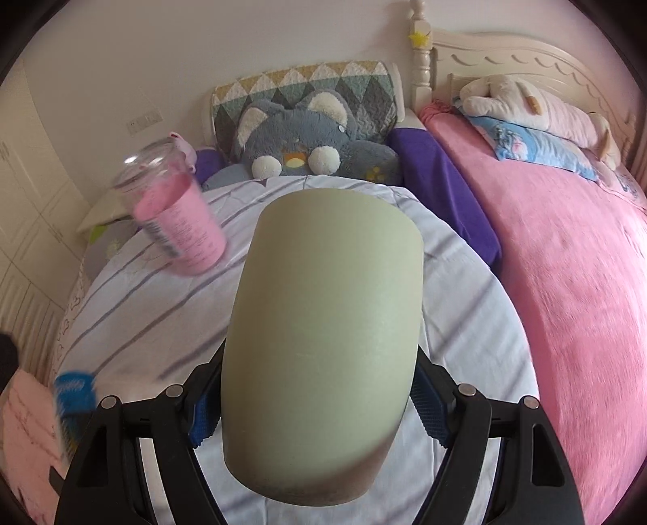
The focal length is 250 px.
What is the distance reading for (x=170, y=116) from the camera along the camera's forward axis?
0.883 meters

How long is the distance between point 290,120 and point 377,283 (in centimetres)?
76.0

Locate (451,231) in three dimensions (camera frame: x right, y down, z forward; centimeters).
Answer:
(14.2, -4.9, 23.7)

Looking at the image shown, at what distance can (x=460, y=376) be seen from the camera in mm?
150

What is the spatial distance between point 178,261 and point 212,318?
2.77 inches

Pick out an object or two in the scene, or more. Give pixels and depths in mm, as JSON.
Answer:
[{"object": "pale green cup", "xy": [324, 347], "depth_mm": 69}]

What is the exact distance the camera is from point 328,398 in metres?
0.065

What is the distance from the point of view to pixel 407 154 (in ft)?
1.960

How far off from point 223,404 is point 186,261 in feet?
0.619

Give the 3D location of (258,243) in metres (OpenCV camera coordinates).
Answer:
(-0.022, -0.012, 0.090)

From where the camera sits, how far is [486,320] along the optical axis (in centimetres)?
17.1

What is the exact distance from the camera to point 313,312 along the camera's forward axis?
7.2 centimetres

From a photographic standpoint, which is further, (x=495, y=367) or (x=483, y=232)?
(x=483, y=232)

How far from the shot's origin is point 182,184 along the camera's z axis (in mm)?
179

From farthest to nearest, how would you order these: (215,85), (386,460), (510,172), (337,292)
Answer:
1. (215,85)
2. (510,172)
3. (386,460)
4. (337,292)

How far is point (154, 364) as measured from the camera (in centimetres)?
18.8

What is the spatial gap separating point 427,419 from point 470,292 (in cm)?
14.9

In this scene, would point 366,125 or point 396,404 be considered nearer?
point 396,404
